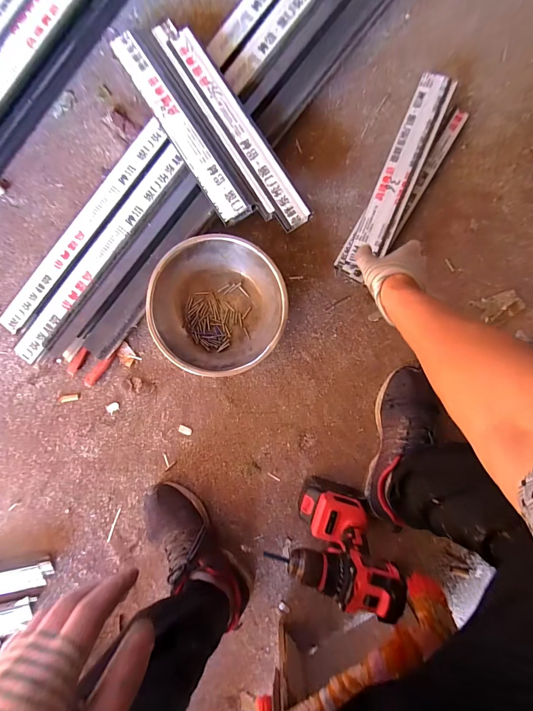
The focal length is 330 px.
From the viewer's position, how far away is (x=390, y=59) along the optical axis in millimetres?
603

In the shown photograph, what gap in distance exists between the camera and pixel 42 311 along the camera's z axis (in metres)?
0.596

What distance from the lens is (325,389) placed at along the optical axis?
0.633 meters

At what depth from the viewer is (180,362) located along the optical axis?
559 millimetres

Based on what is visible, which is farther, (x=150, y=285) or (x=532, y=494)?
(x=150, y=285)

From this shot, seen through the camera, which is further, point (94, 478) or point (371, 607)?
point (94, 478)

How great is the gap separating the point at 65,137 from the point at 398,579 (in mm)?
898

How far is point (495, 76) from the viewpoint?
59.6 centimetres

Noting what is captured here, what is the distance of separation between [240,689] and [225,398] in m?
0.573

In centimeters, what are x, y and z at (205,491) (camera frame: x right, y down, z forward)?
(-12.0, 26.7, 63.8)

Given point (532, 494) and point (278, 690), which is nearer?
point (532, 494)

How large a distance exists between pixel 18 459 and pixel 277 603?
57.7cm

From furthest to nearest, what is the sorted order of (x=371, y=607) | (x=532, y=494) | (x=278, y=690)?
(x=278, y=690) > (x=371, y=607) > (x=532, y=494)

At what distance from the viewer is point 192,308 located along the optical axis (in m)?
0.623

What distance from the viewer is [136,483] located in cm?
63.5

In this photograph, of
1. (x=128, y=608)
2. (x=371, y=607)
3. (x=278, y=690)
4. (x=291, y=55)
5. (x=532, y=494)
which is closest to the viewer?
(x=532, y=494)

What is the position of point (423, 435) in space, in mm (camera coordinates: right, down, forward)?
(268, 137, 556)

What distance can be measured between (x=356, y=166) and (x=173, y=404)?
22.54 inches

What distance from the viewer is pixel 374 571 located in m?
0.401

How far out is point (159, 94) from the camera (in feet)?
1.819

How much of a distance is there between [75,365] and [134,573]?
1.475 ft

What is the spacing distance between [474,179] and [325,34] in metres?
0.370

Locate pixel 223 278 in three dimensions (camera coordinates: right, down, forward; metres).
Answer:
(-0.083, -0.147, 0.626)
